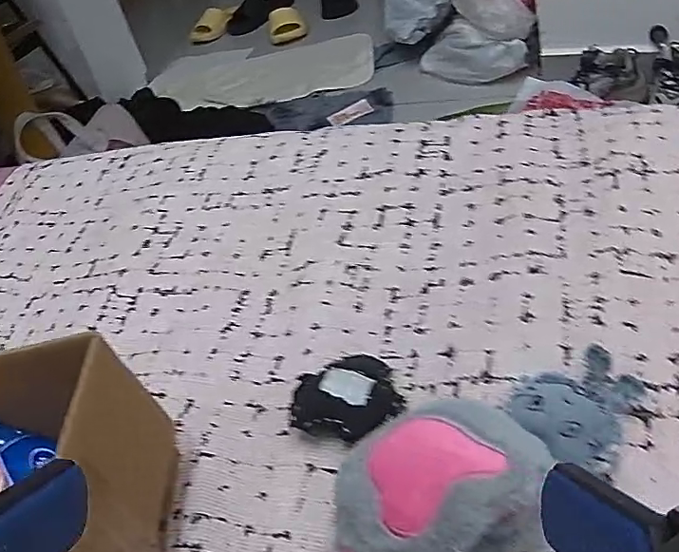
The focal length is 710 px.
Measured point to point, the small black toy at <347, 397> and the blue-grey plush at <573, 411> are 11.4 cm apart.
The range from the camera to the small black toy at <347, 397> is 35.9 cm.
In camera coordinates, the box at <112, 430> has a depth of 30.4 cm.
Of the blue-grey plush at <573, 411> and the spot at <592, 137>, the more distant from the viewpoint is the spot at <592, 137>.
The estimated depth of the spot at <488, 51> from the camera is 147.5 cm.
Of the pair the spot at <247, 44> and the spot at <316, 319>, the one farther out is the spot at <247, 44>.
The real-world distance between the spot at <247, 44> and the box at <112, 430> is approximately 188.7 cm.
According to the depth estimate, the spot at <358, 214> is 51.4 cm from the camera.
